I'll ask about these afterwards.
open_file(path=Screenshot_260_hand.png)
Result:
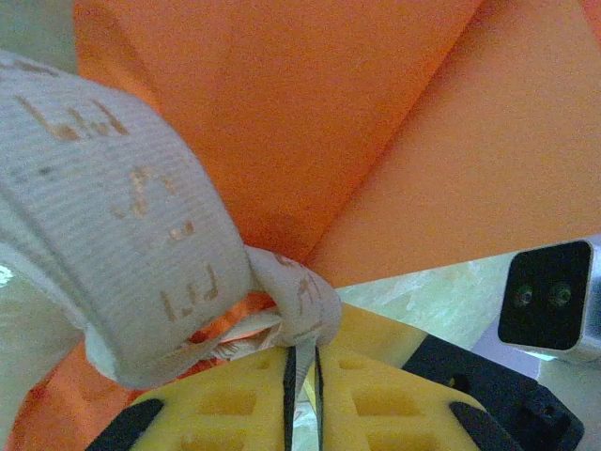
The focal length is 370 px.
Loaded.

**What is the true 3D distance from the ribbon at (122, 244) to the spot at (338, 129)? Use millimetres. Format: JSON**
{"value_mm": 45}

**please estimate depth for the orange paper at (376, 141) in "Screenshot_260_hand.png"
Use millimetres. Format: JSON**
{"value_mm": 75}

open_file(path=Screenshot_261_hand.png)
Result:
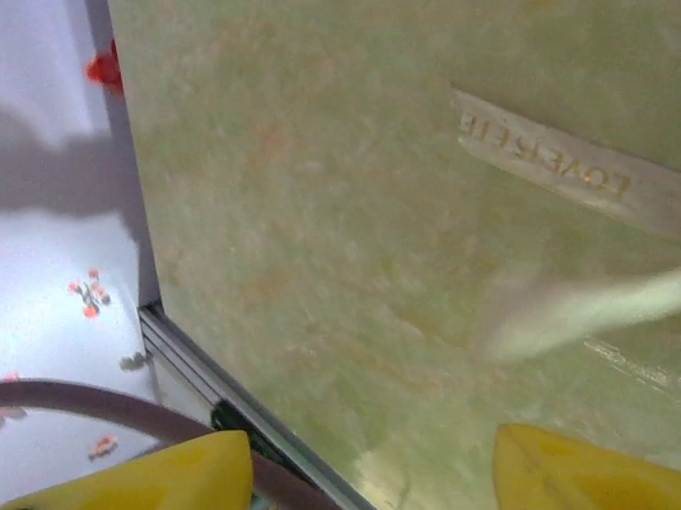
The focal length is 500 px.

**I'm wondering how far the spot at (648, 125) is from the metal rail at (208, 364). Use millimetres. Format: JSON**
{"value_mm": 534}

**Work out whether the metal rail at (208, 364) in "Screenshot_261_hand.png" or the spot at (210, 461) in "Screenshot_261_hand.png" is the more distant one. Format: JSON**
{"value": "metal rail at (208, 364) in \"Screenshot_261_hand.png\""}

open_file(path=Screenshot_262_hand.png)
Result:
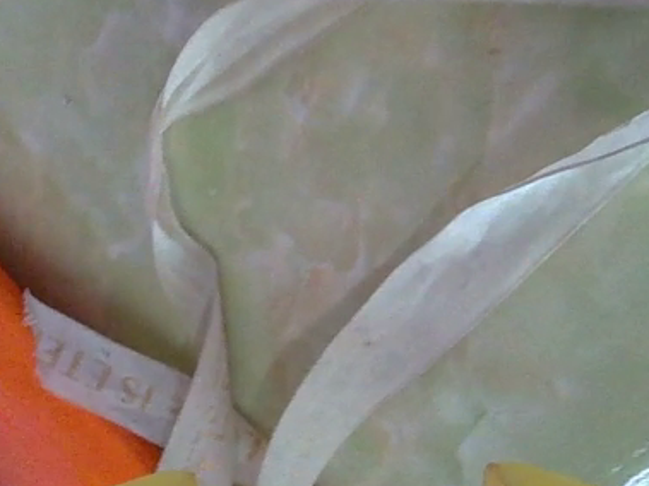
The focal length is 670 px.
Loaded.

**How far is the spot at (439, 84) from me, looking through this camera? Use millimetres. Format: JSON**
{"value_mm": 152}

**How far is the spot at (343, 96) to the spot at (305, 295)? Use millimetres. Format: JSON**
{"value_mm": 59}

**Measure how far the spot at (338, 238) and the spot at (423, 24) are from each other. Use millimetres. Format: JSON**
{"value_mm": 60}

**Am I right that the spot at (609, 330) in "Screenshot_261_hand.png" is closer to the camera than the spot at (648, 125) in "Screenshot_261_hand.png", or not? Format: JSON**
{"value": false}

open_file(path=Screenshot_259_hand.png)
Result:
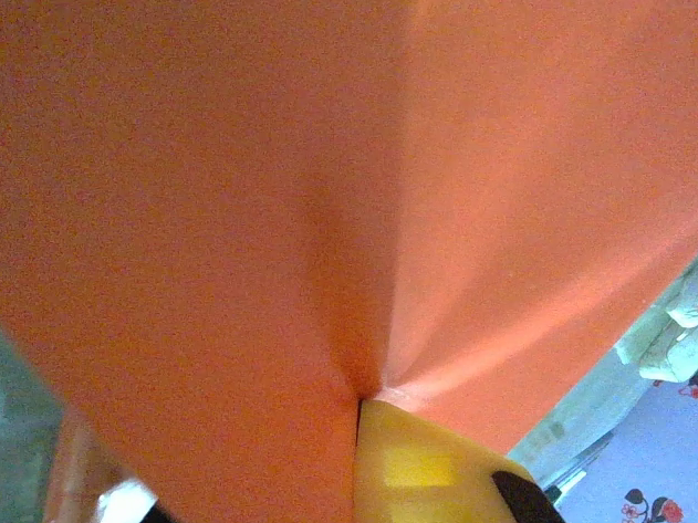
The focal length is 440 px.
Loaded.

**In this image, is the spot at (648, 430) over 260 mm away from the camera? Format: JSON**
{"value": true}

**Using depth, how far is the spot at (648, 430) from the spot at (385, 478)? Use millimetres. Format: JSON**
{"value_mm": 725}

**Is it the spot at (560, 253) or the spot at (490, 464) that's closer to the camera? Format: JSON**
{"value": "spot at (490, 464)"}

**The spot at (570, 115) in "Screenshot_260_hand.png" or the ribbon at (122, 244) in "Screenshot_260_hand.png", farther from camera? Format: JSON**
{"value": "spot at (570, 115) in \"Screenshot_260_hand.png\""}

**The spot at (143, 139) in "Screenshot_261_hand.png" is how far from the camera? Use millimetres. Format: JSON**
{"value_mm": 520}

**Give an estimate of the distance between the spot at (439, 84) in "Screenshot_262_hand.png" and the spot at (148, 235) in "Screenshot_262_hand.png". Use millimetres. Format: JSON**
{"value_mm": 107}

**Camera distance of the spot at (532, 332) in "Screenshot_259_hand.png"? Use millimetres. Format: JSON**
{"value_mm": 147}

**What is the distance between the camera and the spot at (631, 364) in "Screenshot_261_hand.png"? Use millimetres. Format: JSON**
{"value_mm": 205}

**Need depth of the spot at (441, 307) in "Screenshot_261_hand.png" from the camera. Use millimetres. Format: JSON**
{"value_mm": 279}

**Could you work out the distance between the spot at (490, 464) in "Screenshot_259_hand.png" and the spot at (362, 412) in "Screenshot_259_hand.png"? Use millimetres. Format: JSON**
{"value_mm": 26}

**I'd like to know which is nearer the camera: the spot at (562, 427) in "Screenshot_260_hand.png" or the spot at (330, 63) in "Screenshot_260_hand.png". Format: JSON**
{"value": "spot at (330, 63) in \"Screenshot_260_hand.png\""}

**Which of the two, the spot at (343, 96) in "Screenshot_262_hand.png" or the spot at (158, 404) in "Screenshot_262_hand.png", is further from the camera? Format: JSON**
{"value": "spot at (158, 404) in \"Screenshot_262_hand.png\""}

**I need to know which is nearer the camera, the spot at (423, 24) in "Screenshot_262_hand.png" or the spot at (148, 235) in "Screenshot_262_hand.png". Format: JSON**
{"value": "spot at (423, 24) in \"Screenshot_262_hand.png\""}

